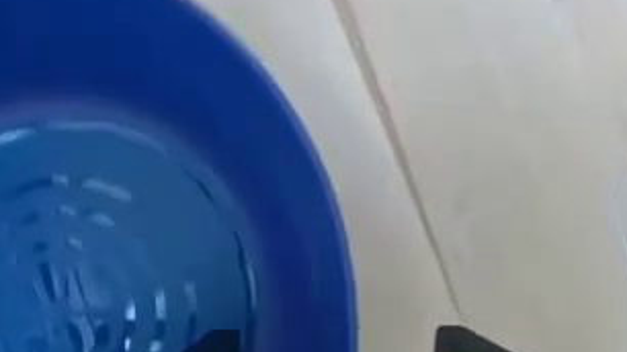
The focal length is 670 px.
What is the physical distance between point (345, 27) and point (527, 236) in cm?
5.9

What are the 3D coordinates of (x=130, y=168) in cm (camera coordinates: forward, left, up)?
(13.5, 3.8, 0.1)

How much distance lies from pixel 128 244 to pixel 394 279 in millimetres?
56

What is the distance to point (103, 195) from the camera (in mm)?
136

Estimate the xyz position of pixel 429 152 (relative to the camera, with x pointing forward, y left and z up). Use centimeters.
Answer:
(14.2, -2.4, 0.5)

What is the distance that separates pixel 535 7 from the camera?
0.479ft

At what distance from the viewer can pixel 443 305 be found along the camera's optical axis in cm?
13.7

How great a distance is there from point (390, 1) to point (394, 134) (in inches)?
1.14

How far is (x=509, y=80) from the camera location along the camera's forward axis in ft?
0.47

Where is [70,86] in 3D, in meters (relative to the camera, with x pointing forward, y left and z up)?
(0.131, 0.048, 0.017)

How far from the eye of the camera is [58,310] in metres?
0.13

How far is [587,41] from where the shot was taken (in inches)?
5.69

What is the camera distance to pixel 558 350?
0.14 metres

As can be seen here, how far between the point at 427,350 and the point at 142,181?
0.224 ft

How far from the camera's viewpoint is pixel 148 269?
0.13m

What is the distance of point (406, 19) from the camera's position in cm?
14.7

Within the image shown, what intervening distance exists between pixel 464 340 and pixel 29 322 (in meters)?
0.09
